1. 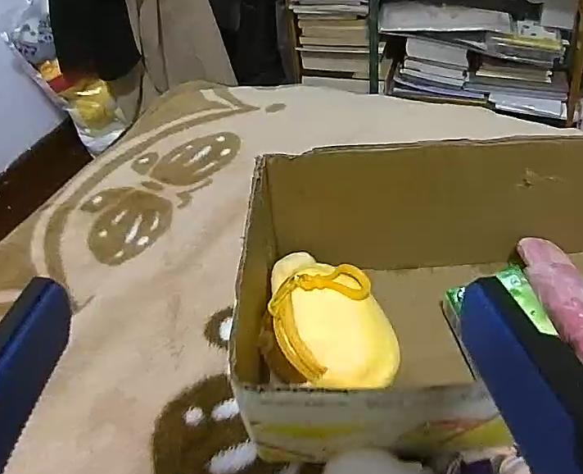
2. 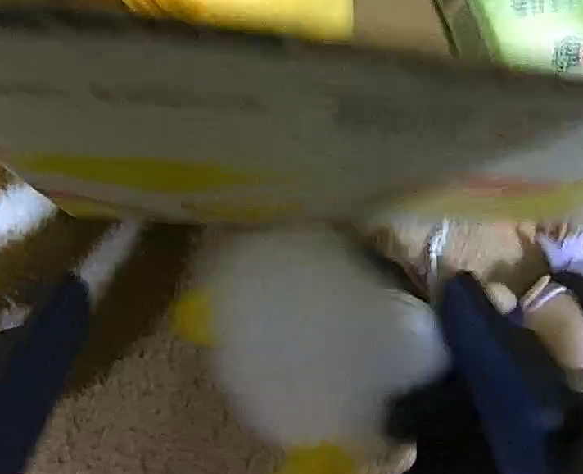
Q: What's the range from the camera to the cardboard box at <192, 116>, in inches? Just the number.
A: 1.9
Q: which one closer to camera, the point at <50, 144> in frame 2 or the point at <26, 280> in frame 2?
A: point at <50, 144> in frame 2
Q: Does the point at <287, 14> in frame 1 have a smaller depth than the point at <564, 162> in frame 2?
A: no
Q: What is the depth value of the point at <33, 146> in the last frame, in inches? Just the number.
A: 2.5
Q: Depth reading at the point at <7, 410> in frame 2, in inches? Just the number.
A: 2.8
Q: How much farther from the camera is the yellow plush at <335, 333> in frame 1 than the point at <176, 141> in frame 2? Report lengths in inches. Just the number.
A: 8.1
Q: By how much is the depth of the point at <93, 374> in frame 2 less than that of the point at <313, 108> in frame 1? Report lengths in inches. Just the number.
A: 16.3
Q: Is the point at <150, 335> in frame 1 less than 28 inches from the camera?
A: yes
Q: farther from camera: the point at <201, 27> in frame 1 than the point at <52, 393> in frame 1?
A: yes
